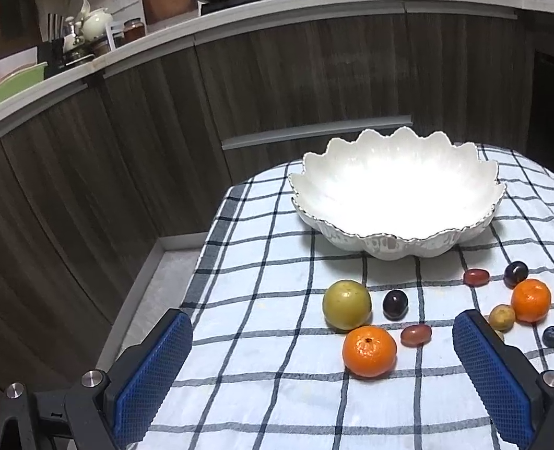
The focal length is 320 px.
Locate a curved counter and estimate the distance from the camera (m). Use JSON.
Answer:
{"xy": [273, 17], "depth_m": 0.722}

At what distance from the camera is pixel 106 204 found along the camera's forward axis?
0.945 metres

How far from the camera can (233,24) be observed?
0.743m

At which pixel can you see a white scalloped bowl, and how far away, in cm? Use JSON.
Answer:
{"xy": [396, 225], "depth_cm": 39.6}

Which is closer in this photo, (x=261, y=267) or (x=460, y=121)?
(x=261, y=267)

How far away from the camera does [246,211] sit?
501 millimetres

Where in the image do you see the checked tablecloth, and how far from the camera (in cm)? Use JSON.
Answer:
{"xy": [273, 428], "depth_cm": 22.8}

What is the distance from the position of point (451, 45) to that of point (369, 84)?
0.879 feet

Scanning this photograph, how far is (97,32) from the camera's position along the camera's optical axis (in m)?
1.074

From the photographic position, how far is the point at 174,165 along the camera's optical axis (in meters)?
1.035

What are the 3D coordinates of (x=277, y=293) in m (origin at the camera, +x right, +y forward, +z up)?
(0.000, 0.355, -0.076)

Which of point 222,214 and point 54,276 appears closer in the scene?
point 222,214

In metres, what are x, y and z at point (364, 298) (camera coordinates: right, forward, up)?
(0.079, 0.283, -0.068)

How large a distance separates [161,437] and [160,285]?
0.970 metres

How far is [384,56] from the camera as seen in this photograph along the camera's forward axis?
2.457 feet

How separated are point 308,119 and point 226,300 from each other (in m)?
0.679

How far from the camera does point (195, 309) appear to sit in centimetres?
35.8

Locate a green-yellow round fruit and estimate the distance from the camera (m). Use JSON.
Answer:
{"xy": [346, 305], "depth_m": 0.278}

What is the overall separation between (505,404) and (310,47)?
2.882 feet

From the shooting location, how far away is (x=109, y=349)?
0.859 metres

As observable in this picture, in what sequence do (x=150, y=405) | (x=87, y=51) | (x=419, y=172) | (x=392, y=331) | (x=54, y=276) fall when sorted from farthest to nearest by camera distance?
1. (x=87, y=51)
2. (x=54, y=276)
3. (x=419, y=172)
4. (x=392, y=331)
5. (x=150, y=405)
